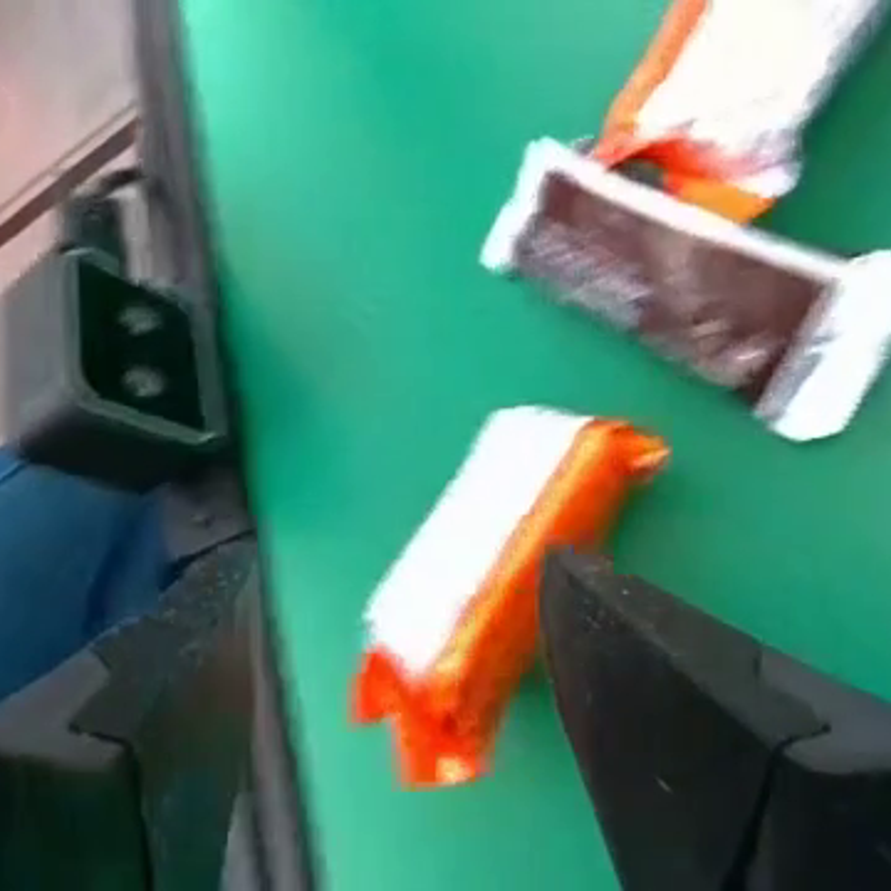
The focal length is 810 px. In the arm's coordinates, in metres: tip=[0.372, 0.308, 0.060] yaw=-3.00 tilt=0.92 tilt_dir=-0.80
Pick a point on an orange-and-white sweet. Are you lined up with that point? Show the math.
Orange-and-white sweet: pixel (498, 582)
Where the gripper would land if lowered straight down: (493, 606)
Offset right in the picture ≈ 0.001 m
Offset up in the picture ≈ 0.004 m
Picture right, in the arm's axes = (cos(yaw), sin(yaw)) = (cos(-3.00), sin(-3.00)) = (-0.990, -0.141)
Picture up, in the arm's axes = (-sin(yaw), cos(yaw)) = (0.141, -0.990)
Move = offset right × picture right + offset up × picture up = 0.001 × (-0.990, -0.141) + 0.004 × (0.141, -0.990) = (0.000, -0.004) m
New position = tip + move = (0.372, 0.308) + (0.000, -0.004) = (0.372, 0.304) m
Length of the move = √(0.000² + (-0.004)²) = 0.004 m
Lined up (within 0.02 m)? 0.004 < 0.02, so yes
